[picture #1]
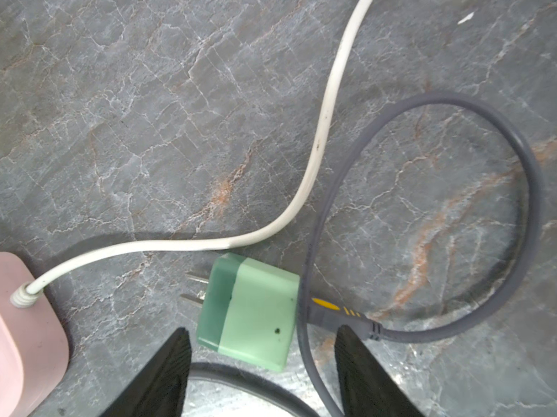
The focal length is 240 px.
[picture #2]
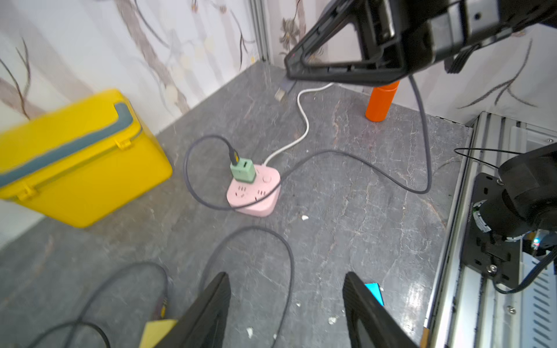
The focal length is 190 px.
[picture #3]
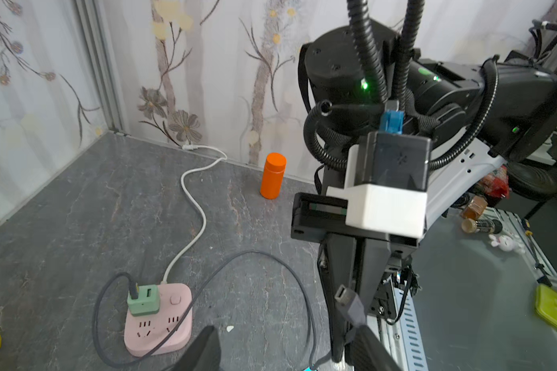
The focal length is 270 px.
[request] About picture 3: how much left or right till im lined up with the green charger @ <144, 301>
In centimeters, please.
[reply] 21.1 cm left
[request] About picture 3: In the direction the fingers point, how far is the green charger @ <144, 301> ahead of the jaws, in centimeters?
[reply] 22.7 cm
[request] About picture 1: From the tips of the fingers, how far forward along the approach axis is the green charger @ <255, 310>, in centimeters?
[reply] 1.6 cm
